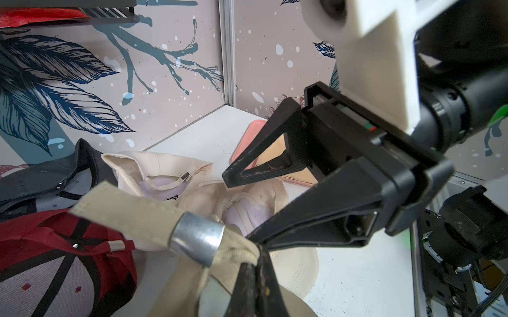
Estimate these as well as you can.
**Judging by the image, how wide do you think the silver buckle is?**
I'd put it at 2.1 centimetres.

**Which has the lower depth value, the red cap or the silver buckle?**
I'd say the silver buckle.

